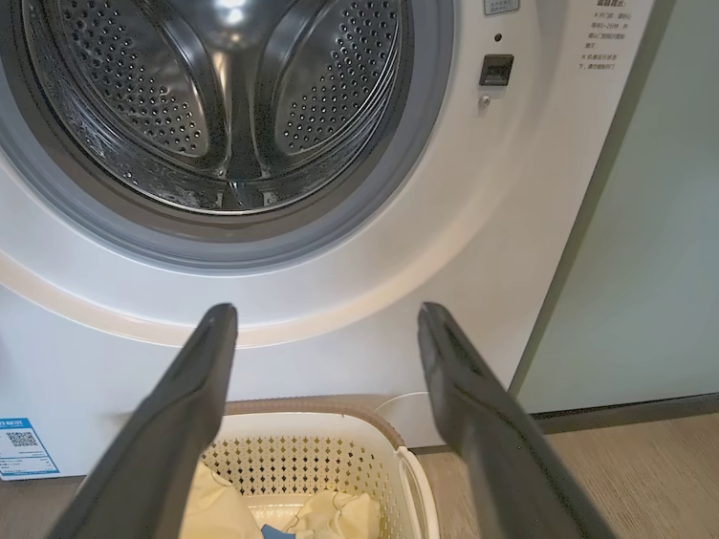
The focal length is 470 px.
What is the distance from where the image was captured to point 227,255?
16.12 inches

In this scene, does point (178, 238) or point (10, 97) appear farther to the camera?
point (178, 238)

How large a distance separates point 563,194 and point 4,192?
1.464 feet

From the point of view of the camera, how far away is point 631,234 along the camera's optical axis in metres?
0.45

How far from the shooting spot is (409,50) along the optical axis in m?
0.33

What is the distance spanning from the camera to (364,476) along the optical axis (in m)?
0.53

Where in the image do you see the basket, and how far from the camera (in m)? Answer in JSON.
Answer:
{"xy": [332, 435], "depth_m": 0.524}

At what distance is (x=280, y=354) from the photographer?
0.47m

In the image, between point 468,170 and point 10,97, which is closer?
point 10,97

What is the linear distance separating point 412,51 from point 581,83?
125 millimetres

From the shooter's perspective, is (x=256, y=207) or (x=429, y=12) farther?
(x=256, y=207)

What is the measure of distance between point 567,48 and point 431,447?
499mm

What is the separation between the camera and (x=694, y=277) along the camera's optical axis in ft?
1.65

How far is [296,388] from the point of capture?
19.84 inches

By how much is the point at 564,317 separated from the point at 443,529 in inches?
11.26

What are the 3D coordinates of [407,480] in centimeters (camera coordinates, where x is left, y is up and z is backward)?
(-4.5, -20.0, -45.8)

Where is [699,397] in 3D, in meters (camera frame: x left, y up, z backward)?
(-0.473, -0.178, -0.680)

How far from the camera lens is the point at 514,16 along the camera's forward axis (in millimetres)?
321
